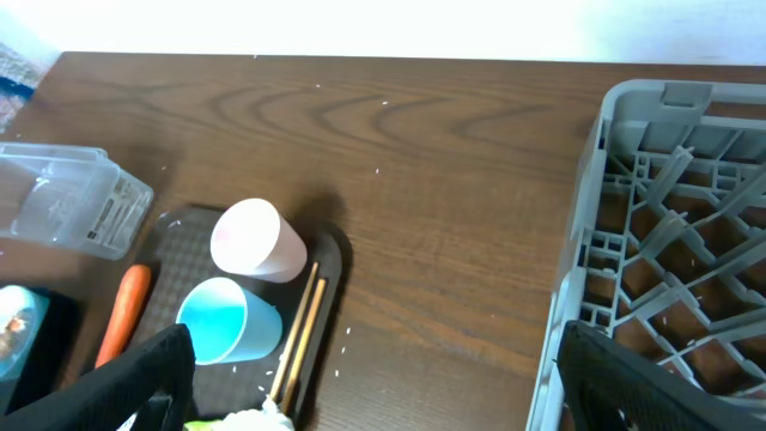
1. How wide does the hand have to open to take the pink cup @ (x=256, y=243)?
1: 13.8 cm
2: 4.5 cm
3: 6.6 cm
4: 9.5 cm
4
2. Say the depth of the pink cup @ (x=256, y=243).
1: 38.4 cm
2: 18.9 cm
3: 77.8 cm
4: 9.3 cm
1
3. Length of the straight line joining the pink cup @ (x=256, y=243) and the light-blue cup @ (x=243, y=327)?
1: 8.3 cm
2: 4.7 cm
1
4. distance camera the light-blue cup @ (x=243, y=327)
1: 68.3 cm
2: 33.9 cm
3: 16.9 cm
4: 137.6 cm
2
